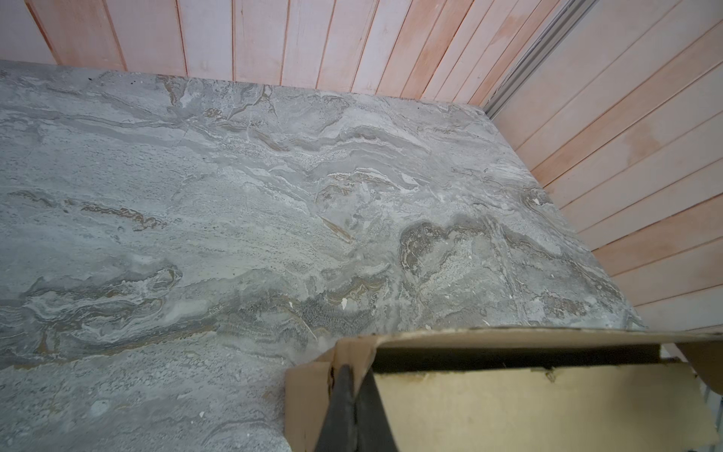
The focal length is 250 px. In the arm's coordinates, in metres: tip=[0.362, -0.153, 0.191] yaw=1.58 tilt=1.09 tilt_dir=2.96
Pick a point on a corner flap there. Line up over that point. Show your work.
Corner flap there: at (358, 375)
Spot straight below the gripper: (286, 401)
Offset right in the image ~ -0.002 m
Offset up in the image ~ 0.000 m
Image right, in the arm's axes = (cos(yaw), sin(yaw)) = (cos(1.58), sin(1.58)) = (-0.009, 1.000)
Image up, in the arm's axes = (-sin(yaw), cos(yaw)) = (-1.000, -0.009)
Move = offset right * image right + offset up * image up = -0.002 * (-0.009, 1.000) + 0.000 * (-1.000, -0.009) = (0.000, -0.002) m
Goal = tip + move = (0.362, -0.153) + (0.000, -0.002) = (0.362, -0.155) m
Length of the move = sqrt(0.000**2 + (-0.002)**2) = 0.002 m
Lined up to begin with (within 0.02 m)? 0.002 < 0.02, so yes
